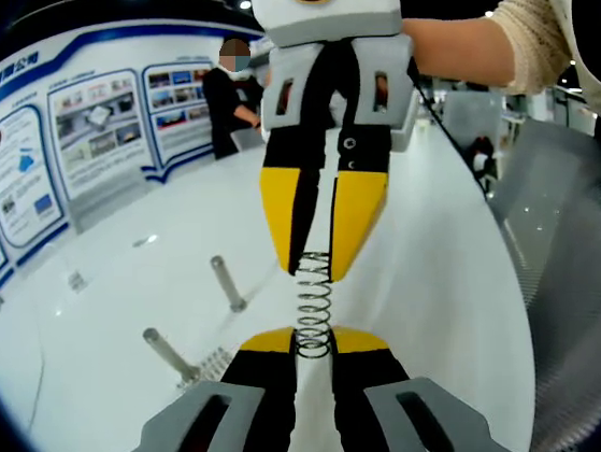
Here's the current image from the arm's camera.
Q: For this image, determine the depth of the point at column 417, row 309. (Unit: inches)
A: 6.4
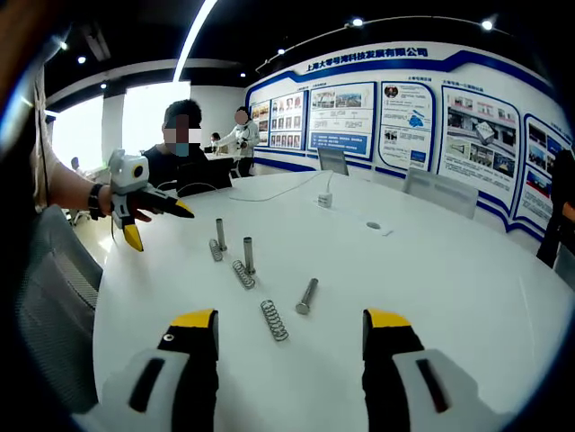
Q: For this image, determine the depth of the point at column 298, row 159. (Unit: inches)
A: 123.2
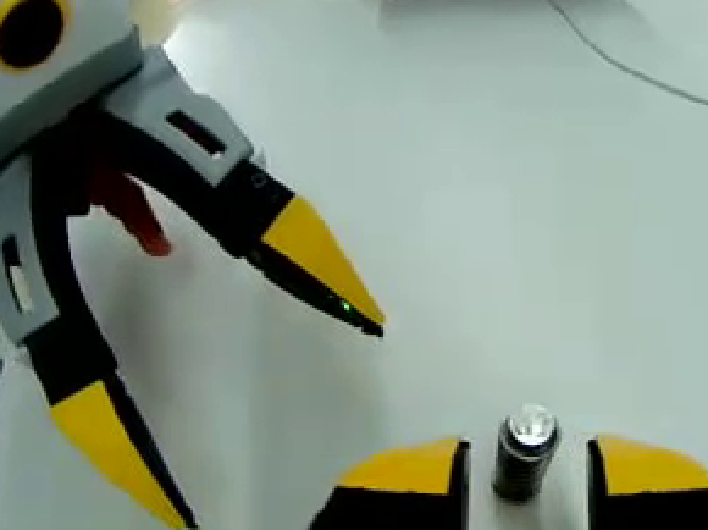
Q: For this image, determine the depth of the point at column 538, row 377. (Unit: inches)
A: 7.2
